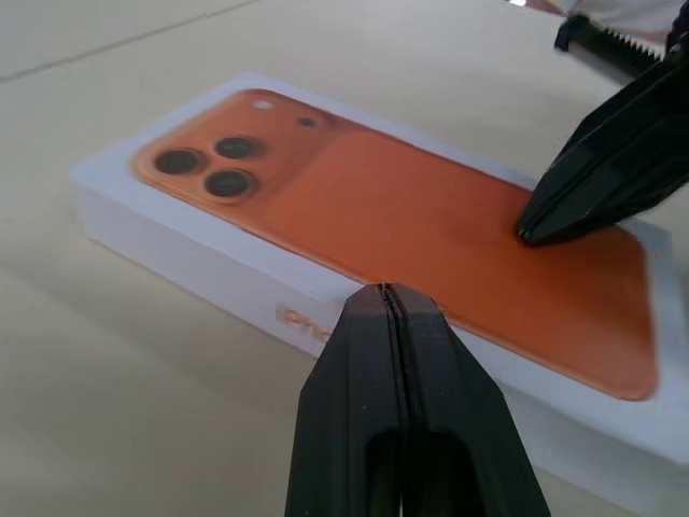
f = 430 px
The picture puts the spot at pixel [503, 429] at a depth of 2.4 in.
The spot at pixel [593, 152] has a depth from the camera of 4.9 in.
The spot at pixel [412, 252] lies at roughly 4.8 in from the camera.
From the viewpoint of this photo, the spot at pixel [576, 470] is 4.1 in away.
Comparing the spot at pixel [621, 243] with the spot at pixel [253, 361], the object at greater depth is the spot at pixel [621, 243].
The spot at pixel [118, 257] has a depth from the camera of 5.2 in.
